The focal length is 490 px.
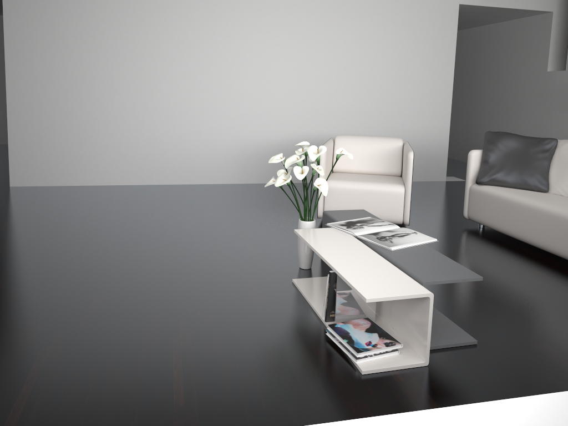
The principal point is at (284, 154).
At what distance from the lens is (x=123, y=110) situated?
212 inches

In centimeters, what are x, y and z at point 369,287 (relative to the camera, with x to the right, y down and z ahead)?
(35, 55, 201)

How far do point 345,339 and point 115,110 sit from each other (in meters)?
4.10

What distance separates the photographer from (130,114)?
541cm

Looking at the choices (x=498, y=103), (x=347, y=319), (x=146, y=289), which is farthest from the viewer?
(x=498, y=103)

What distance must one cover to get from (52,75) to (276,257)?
342cm

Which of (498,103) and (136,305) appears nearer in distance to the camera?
(136,305)

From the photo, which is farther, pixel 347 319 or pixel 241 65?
pixel 241 65

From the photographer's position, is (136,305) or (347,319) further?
(136,305)

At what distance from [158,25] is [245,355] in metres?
4.19

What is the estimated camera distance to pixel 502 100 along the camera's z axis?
293 inches

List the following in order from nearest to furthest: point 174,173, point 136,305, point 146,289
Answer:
point 136,305 < point 146,289 < point 174,173

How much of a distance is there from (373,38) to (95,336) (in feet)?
15.7

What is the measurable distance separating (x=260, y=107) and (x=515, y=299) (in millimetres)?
3666

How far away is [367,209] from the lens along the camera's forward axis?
3.99m

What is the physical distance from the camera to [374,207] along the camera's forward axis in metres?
3.97

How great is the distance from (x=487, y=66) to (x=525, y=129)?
4.43 ft

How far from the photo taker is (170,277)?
2.86m

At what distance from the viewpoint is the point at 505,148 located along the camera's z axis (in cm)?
406

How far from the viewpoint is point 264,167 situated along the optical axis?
584 centimetres

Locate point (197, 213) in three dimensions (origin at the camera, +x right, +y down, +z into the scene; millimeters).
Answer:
(-775, 525, 4358)

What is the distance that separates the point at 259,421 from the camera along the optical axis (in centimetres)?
164

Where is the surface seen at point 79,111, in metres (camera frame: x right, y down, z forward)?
(-2.22, -0.46, 5.28)
